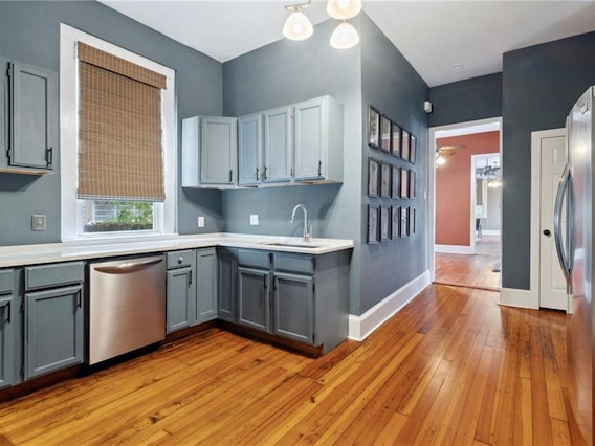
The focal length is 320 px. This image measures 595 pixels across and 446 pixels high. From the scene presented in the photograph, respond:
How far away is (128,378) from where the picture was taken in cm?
225

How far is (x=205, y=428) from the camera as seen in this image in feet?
5.72

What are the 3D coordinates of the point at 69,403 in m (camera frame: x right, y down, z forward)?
(-1.40, 1.11, 1.94)

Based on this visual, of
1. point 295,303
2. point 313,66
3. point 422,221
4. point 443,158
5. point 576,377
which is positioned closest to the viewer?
point 576,377

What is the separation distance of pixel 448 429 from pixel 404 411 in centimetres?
24

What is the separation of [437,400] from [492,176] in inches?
563

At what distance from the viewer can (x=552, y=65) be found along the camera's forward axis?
12.6 feet

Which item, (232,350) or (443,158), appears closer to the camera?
(232,350)

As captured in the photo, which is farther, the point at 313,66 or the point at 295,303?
the point at 313,66

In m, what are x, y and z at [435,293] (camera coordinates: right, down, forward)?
(1.92, 0.99, 4.56)

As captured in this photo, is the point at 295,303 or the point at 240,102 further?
the point at 240,102

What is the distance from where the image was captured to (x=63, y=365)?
2109 millimetres

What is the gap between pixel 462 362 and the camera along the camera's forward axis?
2541 mm

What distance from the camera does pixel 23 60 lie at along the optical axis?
2.36m

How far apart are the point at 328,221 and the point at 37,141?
237 centimetres

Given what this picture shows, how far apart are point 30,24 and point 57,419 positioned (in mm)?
2769

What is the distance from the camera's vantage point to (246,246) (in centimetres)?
291

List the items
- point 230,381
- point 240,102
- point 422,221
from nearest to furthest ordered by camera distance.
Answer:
point 230,381 → point 240,102 → point 422,221

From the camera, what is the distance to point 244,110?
3.78 m

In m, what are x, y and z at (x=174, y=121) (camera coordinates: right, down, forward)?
(-1.34, -1.09, 3.46)

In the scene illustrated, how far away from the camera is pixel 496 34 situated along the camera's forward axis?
359 cm

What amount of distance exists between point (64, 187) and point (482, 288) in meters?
5.29

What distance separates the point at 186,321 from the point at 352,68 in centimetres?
275
